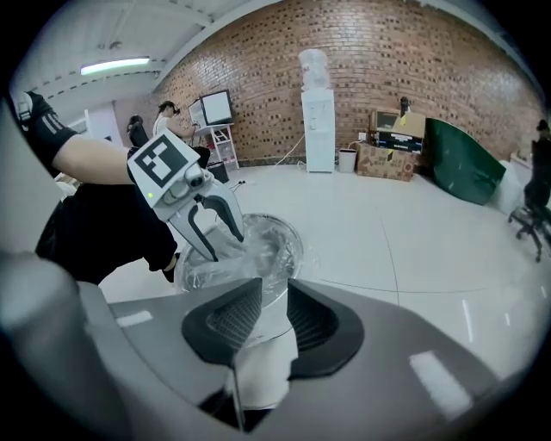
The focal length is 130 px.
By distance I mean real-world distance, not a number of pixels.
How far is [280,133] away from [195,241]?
189.7 centimetres

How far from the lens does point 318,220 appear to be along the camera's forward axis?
2.387 feet

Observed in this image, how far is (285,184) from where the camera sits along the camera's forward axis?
1.228m

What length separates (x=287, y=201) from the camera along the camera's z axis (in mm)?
954

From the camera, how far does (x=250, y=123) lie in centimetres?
169.3

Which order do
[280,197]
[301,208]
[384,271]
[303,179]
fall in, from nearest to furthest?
[384,271] < [301,208] < [280,197] < [303,179]

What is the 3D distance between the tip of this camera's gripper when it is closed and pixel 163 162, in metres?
0.180

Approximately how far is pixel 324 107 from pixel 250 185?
1063 mm

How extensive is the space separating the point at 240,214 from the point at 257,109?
1.998 meters

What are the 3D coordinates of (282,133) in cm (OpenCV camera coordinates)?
(10.1, -113.9, 163.3)

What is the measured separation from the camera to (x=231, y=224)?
21.7 centimetres

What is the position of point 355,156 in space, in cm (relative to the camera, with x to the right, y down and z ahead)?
(86.3, -63.7, 119.2)

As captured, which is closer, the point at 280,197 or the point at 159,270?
the point at 159,270

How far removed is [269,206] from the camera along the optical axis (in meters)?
0.941

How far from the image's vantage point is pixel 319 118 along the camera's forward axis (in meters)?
1.033

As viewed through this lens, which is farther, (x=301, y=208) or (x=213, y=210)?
(x=213, y=210)

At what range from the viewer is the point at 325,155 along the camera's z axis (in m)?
1.232

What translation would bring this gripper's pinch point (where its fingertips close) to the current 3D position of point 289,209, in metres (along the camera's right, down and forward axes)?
(0.102, -0.093, 0.755)

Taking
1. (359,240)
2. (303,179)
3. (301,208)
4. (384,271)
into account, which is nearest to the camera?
(384,271)

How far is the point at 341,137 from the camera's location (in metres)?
1.378

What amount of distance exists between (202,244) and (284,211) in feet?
2.292

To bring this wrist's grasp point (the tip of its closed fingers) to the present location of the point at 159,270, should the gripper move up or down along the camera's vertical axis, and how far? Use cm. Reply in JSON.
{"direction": "down", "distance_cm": 26.4}

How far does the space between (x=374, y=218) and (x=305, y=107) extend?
115.4 centimetres

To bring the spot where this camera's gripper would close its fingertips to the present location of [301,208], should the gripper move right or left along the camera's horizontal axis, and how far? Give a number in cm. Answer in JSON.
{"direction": "right", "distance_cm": 18.3}

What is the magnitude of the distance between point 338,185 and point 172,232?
1.441 meters

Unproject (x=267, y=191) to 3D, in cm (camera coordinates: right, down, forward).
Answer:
(-7.4, -21.7, 115.8)

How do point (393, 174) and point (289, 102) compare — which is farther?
point (289, 102)
